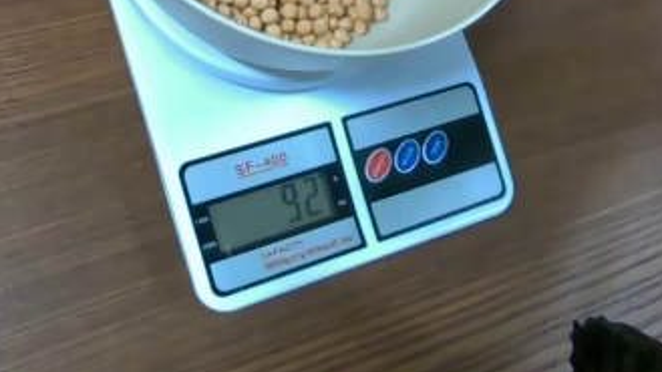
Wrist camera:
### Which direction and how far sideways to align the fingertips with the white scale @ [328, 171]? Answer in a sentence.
The side-to-side move that centers the gripper on the white scale @ [328, 171] is 1.8 cm right.

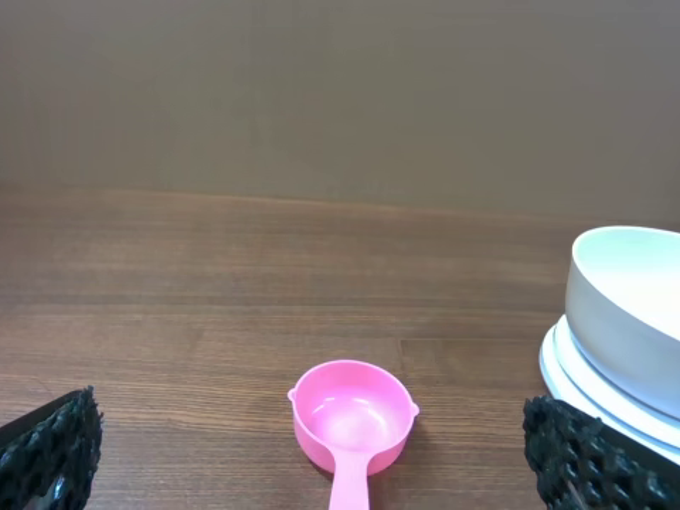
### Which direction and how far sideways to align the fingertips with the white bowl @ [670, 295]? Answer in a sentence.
The side-to-side move that centers the gripper on the white bowl @ [670, 295] is 27.2 cm right.

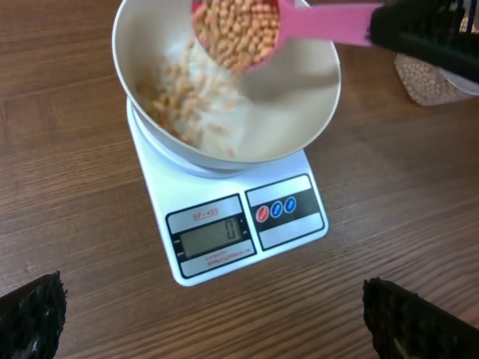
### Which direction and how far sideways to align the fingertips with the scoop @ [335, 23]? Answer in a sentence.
The side-to-side move that centers the gripper on the scoop @ [335, 23] is 6.5 cm right.

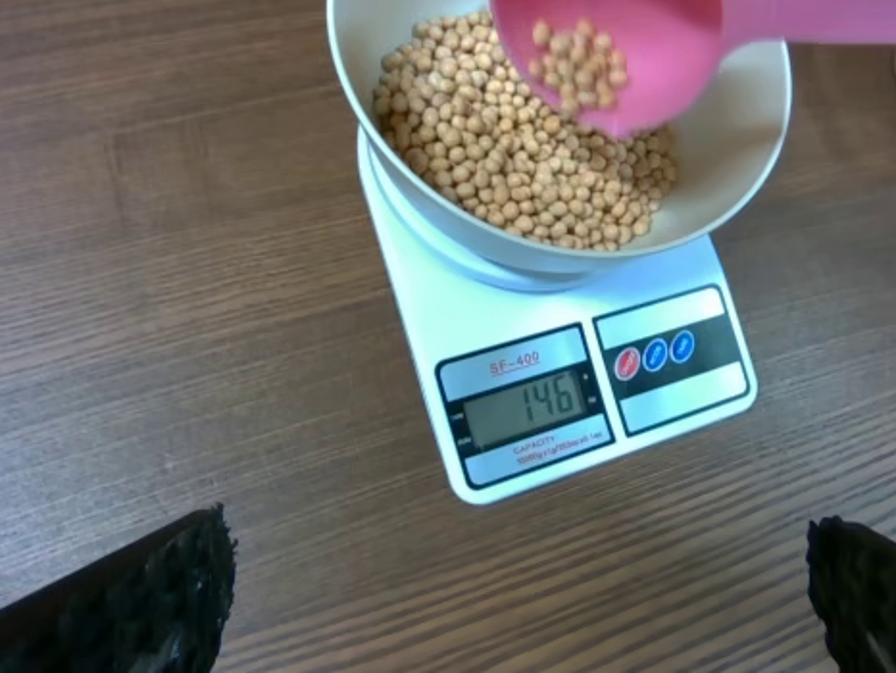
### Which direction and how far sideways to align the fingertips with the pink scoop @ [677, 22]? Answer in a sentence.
The side-to-side move that centers the gripper on the pink scoop @ [677, 22] is 4.3 cm right.

